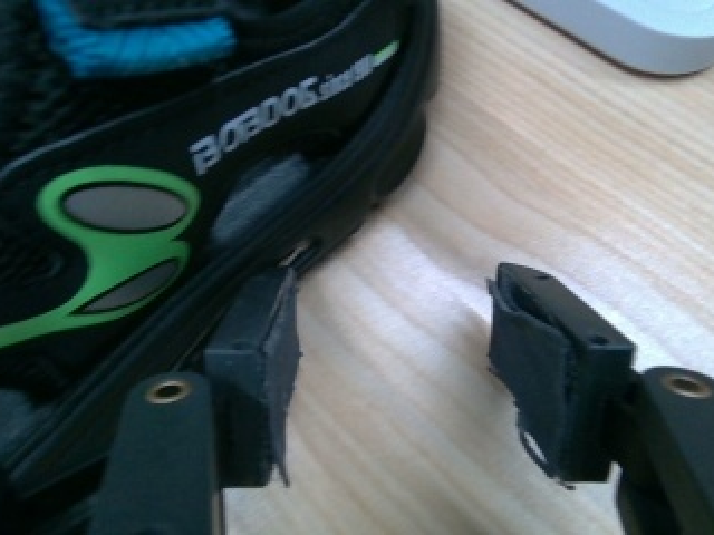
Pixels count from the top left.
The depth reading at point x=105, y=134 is 3 inches.
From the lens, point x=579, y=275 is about 5 inches away.
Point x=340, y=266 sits 5 inches from the camera.
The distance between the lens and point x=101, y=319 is 3 inches.
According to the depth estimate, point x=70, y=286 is 3 inches from the camera.
